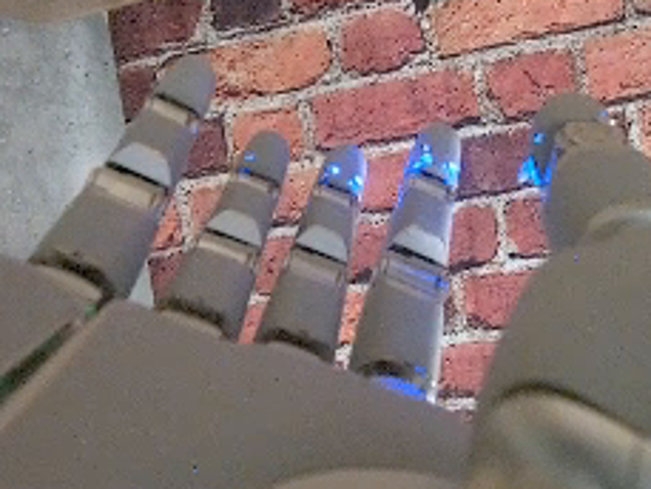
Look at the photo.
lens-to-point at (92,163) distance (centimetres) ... 78.8
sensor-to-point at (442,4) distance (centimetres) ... 63.2
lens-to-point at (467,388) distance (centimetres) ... 69.6
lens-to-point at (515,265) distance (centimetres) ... 65.8
